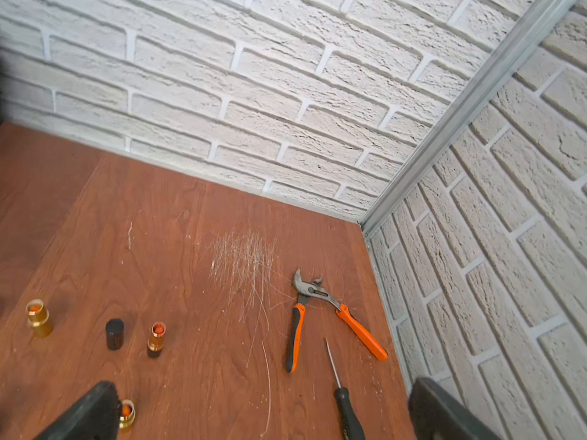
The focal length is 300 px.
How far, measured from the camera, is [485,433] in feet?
0.234

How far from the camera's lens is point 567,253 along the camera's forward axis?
1.187ft

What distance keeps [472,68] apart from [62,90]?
0.737 metres

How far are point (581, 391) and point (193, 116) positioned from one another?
658mm

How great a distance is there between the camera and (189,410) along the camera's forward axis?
35.6 cm

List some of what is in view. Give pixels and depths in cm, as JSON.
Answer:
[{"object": "cap", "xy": [113, 332], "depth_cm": 33.0}, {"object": "lipstick", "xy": [156, 339], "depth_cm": 34.3}]

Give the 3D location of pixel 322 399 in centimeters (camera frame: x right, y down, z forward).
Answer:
(4.2, 25.4, 44.2)

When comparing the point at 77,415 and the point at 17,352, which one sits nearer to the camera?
the point at 77,415

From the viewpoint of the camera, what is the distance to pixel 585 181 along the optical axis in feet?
1.194

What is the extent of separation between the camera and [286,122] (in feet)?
1.961

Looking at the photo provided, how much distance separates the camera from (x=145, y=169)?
23.04 inches

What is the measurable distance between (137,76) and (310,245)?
17.63 inches

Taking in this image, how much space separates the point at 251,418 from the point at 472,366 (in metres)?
0.312

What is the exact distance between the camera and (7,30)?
0.455 metres

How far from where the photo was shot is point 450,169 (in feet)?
1.757

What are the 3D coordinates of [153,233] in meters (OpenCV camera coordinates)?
(-0.246, 0.022, 0.495)

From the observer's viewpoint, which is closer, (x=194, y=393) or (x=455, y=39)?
(x=194, y=393)
